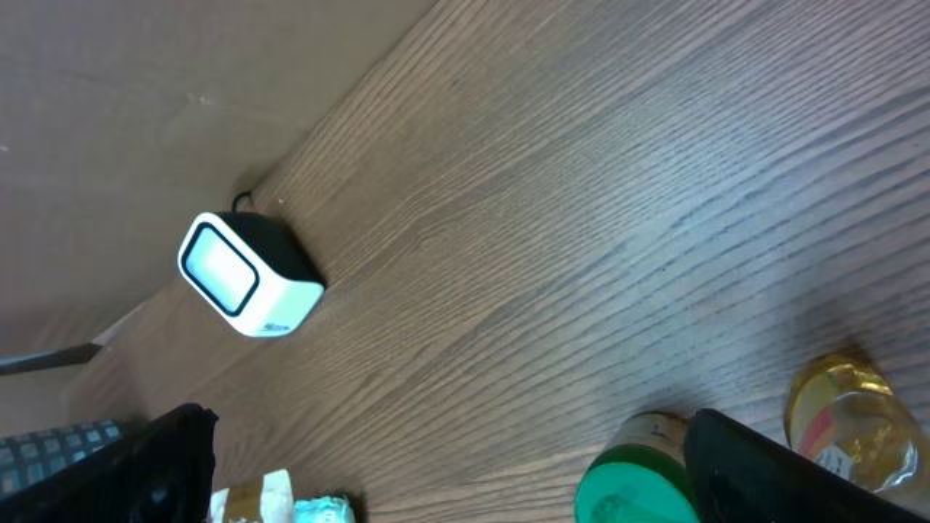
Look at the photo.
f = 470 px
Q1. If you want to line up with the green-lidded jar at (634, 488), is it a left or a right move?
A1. Right.

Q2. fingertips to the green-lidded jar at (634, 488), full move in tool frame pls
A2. Right by 9.0 cm, down by 13.8 cm and forward by 10.1 cm.

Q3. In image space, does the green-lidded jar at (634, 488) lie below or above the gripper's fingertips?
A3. Below.

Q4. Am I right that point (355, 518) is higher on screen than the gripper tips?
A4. No.

